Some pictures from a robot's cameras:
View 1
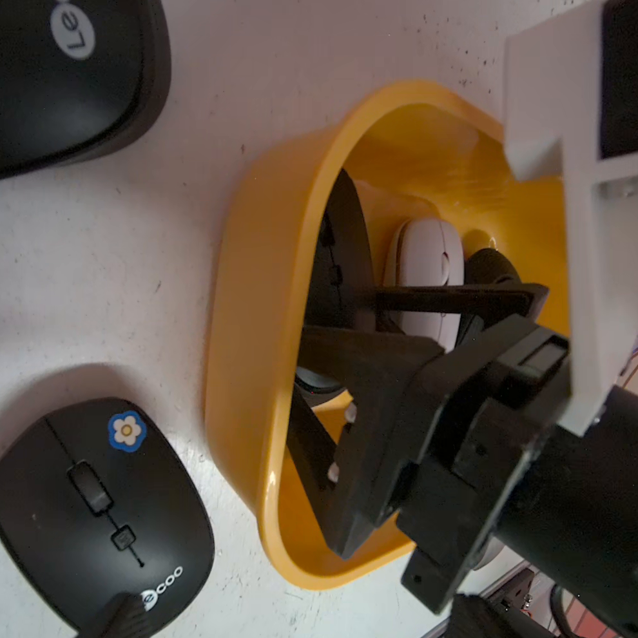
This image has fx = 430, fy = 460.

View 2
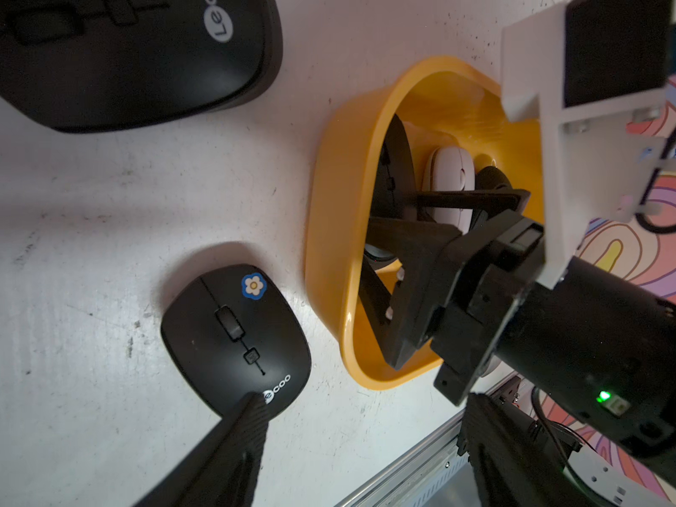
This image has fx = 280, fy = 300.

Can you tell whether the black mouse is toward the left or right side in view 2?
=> left
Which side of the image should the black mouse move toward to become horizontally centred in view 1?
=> right
